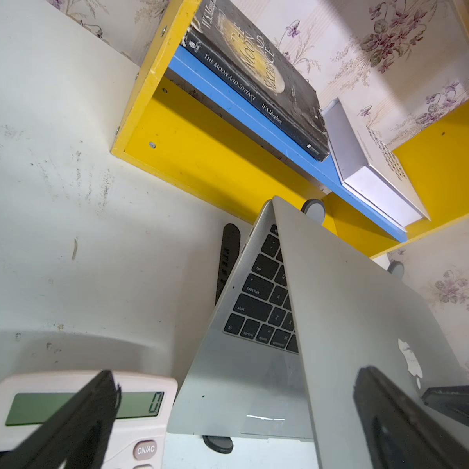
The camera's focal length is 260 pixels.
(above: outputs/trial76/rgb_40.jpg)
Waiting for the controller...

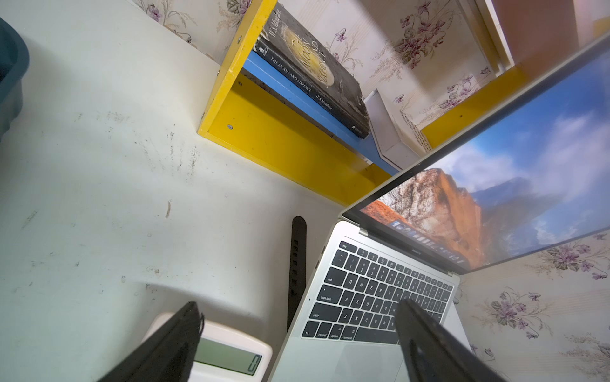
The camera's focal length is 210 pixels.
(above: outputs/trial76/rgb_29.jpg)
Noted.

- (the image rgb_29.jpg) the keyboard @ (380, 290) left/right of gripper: right
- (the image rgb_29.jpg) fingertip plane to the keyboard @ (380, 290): 4.6 in
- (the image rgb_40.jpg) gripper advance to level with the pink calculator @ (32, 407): 1.5 in
